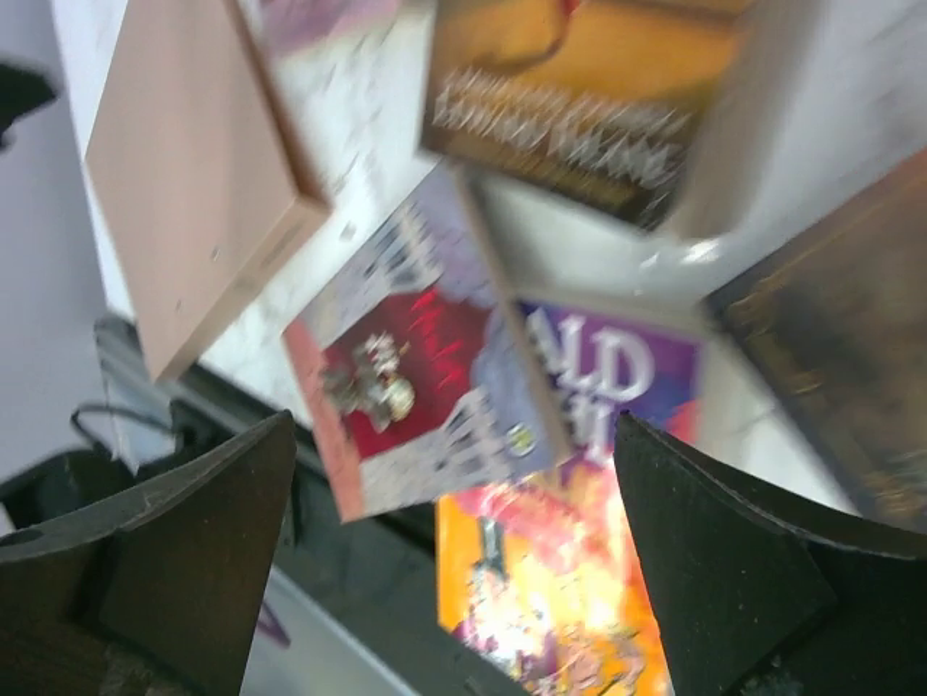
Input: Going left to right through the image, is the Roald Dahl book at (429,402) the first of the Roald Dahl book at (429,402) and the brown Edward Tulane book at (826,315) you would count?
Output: yes
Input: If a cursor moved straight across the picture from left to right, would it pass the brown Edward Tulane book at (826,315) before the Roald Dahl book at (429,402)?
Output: no
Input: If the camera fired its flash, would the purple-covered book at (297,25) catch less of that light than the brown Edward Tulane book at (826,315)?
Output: yes
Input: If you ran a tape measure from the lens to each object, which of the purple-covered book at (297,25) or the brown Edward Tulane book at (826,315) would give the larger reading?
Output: the purple-covered book
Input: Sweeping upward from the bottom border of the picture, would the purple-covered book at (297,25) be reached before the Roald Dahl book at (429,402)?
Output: no
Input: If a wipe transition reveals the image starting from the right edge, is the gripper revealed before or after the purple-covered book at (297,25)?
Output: before
